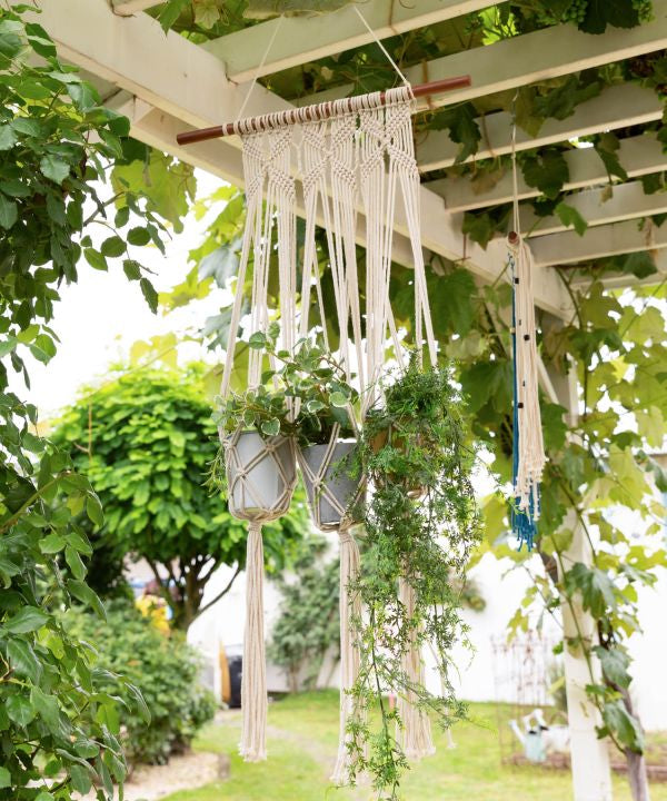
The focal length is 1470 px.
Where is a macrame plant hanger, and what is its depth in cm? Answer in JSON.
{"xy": [332, 185], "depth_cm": 230.7}
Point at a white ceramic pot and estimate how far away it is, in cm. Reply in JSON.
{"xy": [259, 475], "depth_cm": 217.9}
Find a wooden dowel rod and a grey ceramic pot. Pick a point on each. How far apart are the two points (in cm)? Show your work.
Wooden dowel rod: pixel (320, 111), depth ≈ 231.1 cm
Grey ceramic pot: pixel (330, 482), depth ≈ 215.1 cm
Gap across the image ≈ 57.2 cm
Depth gap = 231.1 − 215.1 = 16.0 cm
Distance = √(gap across the image² + depth gap²) = √(57.2² + 16.0²) = 59.4 cm
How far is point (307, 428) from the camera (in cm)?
223.0
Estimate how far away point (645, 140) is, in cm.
324.8
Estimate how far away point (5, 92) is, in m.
2.00
